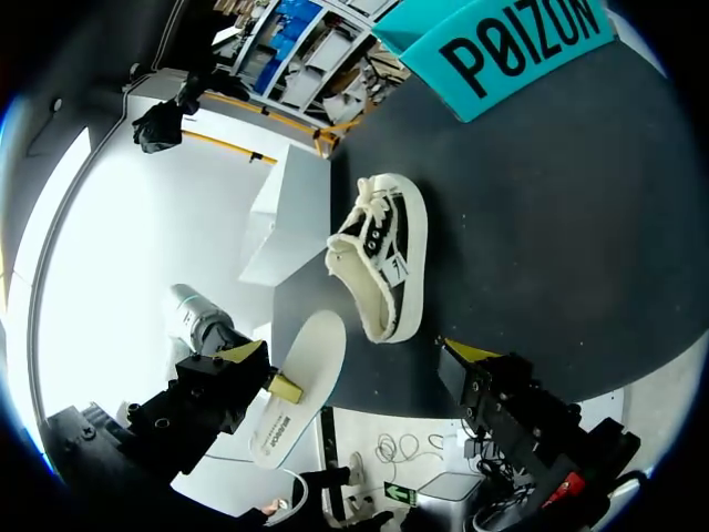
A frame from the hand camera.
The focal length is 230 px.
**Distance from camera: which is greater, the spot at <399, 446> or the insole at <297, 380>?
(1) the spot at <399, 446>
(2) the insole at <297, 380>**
1

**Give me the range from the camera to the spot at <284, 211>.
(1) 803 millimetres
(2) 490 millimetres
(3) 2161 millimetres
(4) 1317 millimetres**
2

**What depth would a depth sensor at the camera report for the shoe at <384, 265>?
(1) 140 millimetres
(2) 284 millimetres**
2

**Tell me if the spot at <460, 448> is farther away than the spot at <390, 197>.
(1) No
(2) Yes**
2

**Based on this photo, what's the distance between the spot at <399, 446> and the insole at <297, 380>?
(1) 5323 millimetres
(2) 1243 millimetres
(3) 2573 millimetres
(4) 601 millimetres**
2

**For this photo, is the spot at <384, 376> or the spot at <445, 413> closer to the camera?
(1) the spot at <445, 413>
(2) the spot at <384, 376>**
1

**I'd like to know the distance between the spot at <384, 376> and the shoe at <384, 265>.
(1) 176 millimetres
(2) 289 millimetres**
1

